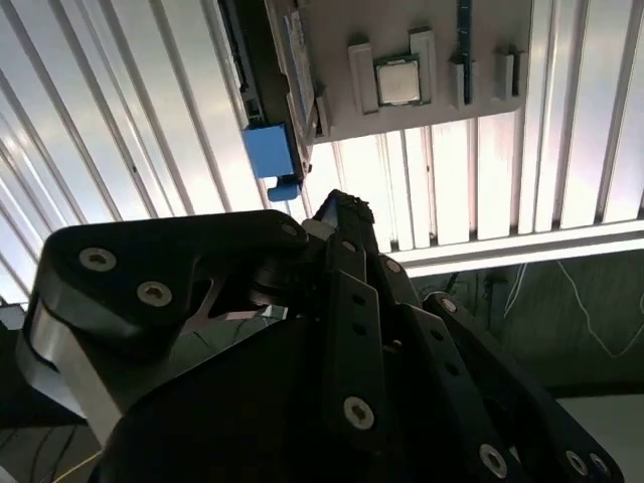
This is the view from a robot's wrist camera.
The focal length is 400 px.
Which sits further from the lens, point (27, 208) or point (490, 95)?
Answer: point (27, 208)
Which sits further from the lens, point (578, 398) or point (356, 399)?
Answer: point (578, 398)
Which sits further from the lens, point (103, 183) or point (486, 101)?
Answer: point (103, 183)
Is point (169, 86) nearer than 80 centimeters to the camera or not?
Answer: yep
